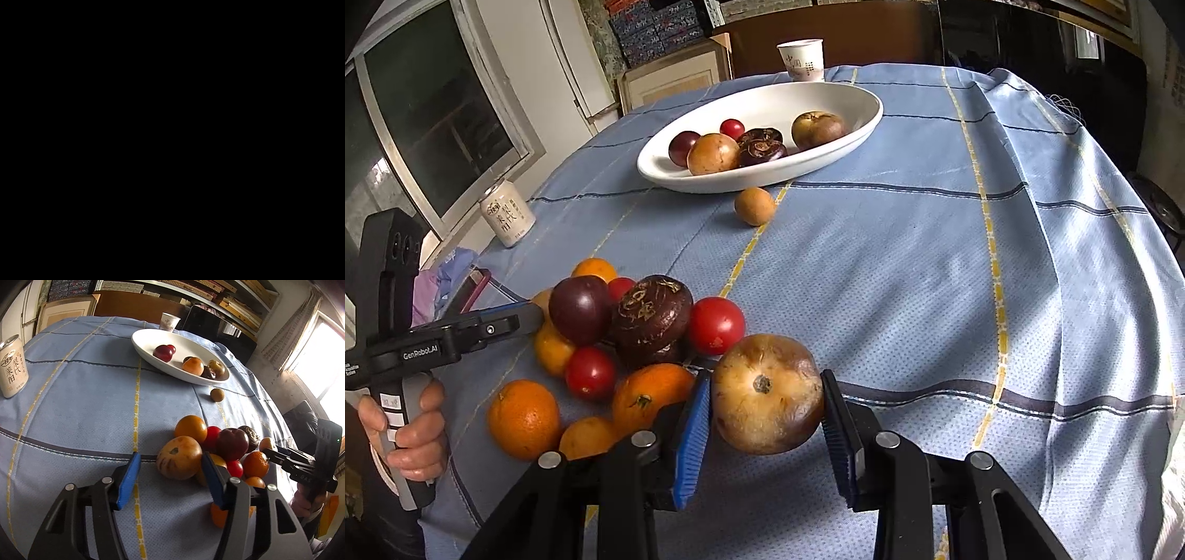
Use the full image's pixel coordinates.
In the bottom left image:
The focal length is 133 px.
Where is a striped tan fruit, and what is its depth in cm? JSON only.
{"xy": [180, 460], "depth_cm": 11.3}
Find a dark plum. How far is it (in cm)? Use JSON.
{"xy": [233, 444], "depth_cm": 12.8}
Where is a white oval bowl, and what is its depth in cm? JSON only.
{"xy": [151, 338], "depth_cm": 30.5}
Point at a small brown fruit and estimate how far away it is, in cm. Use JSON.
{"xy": [217, 394], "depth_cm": 23.9}
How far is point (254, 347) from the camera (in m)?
1.229
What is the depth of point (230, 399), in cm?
29.0
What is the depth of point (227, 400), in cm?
28.4
